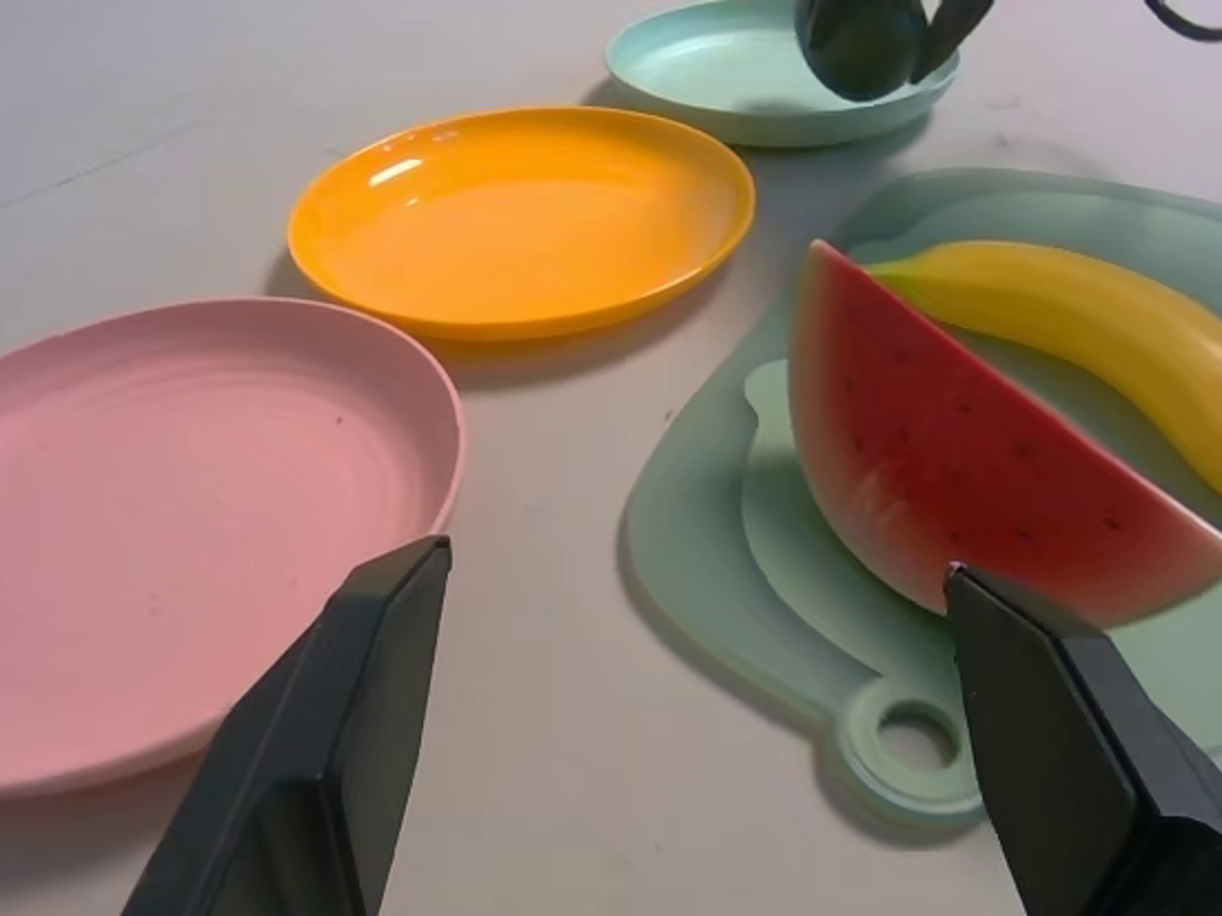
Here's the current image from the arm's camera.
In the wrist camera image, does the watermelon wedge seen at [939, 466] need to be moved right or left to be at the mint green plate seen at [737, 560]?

left

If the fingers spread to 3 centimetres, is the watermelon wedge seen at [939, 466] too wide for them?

yes

